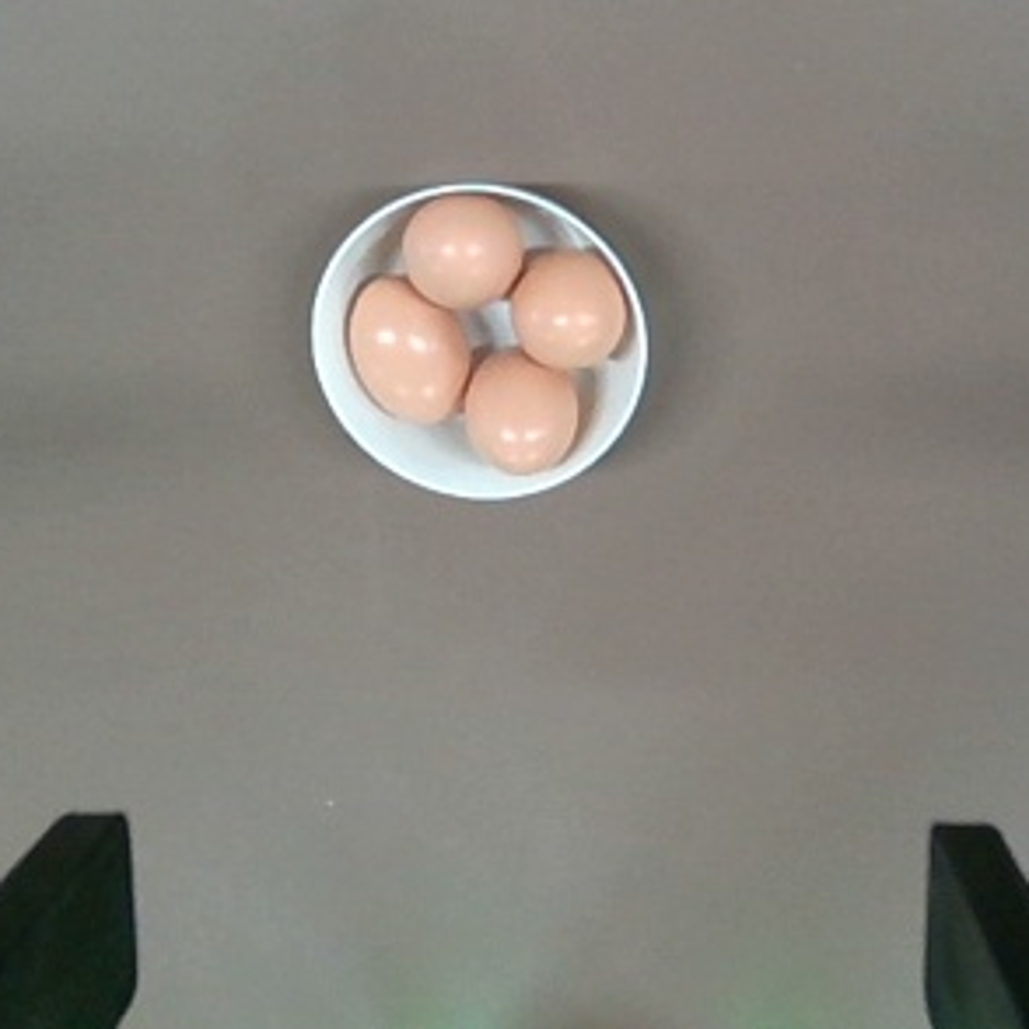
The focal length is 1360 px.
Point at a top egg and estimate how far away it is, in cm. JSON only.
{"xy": [463, 239], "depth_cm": 46.3}
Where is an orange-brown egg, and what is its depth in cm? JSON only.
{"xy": [572, 316], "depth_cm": 46.9}
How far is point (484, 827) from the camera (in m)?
0.615
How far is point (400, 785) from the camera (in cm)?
60.8
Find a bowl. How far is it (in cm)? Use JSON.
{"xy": [432, 456], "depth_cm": 50.9}
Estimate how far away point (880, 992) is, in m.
0.644
